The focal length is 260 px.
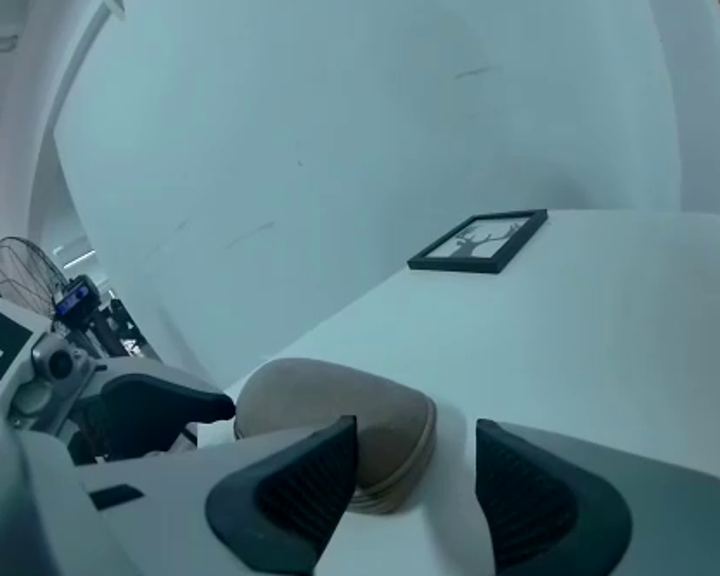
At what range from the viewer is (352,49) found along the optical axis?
493mm

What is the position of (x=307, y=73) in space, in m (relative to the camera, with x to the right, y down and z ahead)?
(-0.152, -0.527, 0.551)

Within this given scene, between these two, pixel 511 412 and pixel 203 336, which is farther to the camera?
pixel 203 336

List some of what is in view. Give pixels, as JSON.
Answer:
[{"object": "case", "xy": [340, 410]}]

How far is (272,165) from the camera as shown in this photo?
0.694 meters

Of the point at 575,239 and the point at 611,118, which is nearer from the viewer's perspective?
the point at 575,239

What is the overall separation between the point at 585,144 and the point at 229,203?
3.271 ft

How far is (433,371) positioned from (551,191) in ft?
1.854

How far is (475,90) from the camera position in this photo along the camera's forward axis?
1.488 feet

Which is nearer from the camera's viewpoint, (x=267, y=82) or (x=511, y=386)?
(x=511, y=386)

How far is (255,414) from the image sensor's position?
0.477 ft

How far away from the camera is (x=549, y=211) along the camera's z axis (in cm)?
37.7

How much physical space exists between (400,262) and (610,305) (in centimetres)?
56.4

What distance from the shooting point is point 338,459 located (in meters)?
0.094

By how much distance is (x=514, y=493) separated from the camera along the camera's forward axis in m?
0.064

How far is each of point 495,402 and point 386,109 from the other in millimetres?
629

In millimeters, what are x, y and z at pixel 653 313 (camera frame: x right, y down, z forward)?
(220, 20, 122)

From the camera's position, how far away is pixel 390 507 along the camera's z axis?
113mm
